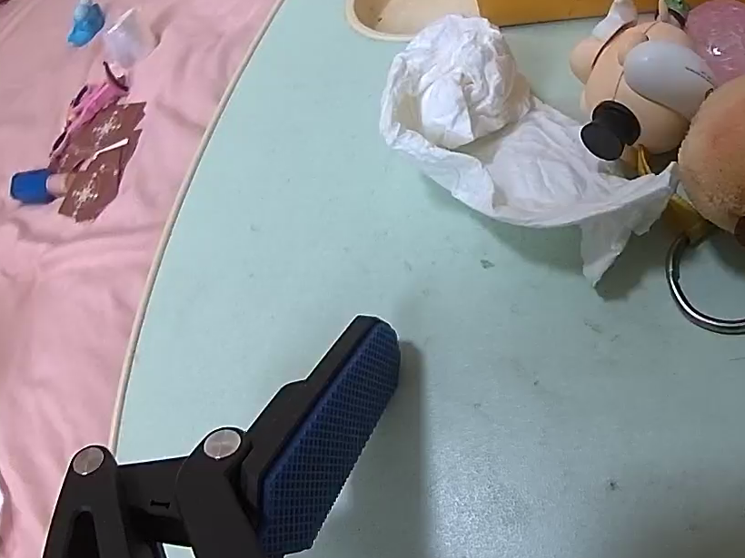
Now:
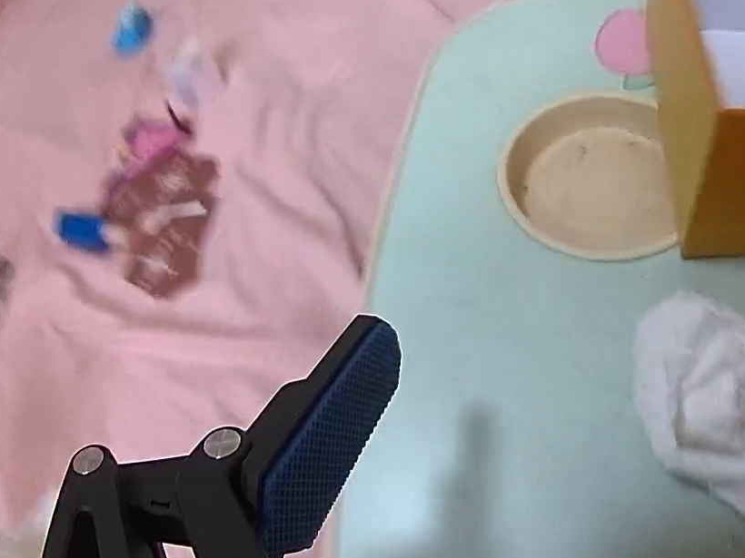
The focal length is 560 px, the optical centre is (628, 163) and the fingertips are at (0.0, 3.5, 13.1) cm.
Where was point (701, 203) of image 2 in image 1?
out of view
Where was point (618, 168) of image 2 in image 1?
out of view
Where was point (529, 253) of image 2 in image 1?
[365, 50]
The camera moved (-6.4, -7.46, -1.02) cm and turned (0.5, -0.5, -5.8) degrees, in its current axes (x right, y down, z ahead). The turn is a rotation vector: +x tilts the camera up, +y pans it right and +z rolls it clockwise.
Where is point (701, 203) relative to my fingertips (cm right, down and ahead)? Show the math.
Same point in image 1: out of view, so can't triangulate
Estimated depth ≈ 15.6 cm
Right of the camera = (x − centre x) × depth ÷ focal length = (701 − 628) × 15.6 ÷ 560 = 2.0 cm
Down from the camera = (y − centre y) × depth ÷ focal length = (203 − 163) × 15.6 ÷ 560 = 1.1 cm
Offset = (right, down, depth) − fingertips = (2.0, 1.1, 15.6) − (0.0, 3.5, 13.1) = (2.0, -2.4, 2.5) cm
Would the fingertips close on that exact spot? no
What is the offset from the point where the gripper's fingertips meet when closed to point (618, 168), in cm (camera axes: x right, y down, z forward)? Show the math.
Same point in image 1: out of view, so can't triangulate
Estimated depth ≈ 21.7 cm
Right of the camera = (x − centre x) × depth ÷ focal length = (618 − 628) × 21.7 ÷ 560 = -0.4 cm
Down from the camera = (y − centre y) × depth ÷ focal length = (168 − 163) × 21.7 ÷ 560 = 0.2 cm
Offset = (right, down, depth) − fingertips = (-0.4, 0.2, 21.7) − (0.0, 3.5, 13.1) = (-0.4, -3.3, 8.6) cm
Would the fingertips close on that exact spot? no
